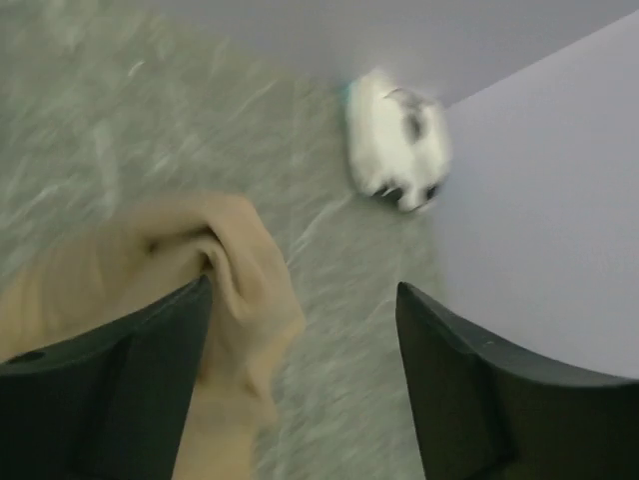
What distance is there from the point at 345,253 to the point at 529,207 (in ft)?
1.190

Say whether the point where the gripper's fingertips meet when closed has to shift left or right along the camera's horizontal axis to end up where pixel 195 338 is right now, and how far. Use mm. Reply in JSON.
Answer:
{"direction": "left", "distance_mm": 35}

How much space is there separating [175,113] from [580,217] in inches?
26.48

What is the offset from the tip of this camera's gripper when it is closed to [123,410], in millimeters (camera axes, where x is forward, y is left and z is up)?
(-65, 37, -19)

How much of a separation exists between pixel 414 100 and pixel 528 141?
0.754 ft

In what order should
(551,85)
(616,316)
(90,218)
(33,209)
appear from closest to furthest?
1. (33,209)
2. (90,218)
3. (616,316)
4. (551,85)

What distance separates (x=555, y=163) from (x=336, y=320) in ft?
1.598

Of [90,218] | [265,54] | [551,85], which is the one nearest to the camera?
[90,218]

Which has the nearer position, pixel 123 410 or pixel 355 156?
pixel 123 410

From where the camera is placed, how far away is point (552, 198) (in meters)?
0.700

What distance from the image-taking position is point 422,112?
83.5 cm

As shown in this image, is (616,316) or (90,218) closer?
(90,218)

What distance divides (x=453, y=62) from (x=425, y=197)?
25.7 centimetres

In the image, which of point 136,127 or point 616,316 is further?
point 616,316

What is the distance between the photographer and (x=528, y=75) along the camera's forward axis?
0.731 meters

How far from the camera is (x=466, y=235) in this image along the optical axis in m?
0.806

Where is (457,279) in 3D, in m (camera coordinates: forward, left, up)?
(0.817, -0.293, -0.077)

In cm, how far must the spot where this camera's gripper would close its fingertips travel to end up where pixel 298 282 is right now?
41.8

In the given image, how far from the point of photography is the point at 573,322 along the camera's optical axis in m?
0.674

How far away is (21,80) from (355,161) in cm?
48.5

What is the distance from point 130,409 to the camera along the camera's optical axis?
3.44 inches

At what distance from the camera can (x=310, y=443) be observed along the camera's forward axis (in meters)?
0.493

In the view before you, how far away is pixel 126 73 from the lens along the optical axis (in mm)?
471

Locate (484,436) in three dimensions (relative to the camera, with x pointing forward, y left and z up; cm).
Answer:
(7.0, -3.0, -3.5)

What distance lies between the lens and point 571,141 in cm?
68.1

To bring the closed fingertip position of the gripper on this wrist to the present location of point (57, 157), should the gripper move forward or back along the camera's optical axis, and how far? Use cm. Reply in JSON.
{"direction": "forward", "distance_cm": 23.7}

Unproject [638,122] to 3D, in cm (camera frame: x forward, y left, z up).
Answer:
(62.0, -51.4, 19.2)
